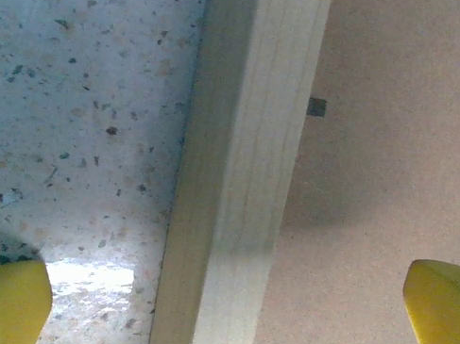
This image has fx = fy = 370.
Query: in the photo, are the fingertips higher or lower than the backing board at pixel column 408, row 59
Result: lower
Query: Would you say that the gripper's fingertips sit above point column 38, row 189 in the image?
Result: no
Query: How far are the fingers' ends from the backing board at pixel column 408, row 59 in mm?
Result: 98
